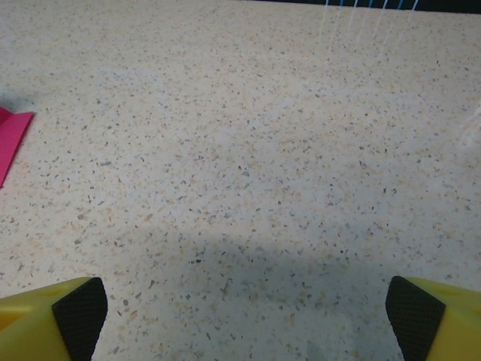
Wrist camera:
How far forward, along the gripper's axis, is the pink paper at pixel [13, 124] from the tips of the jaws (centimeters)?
16.3 centimeters.

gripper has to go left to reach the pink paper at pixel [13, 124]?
Yes.

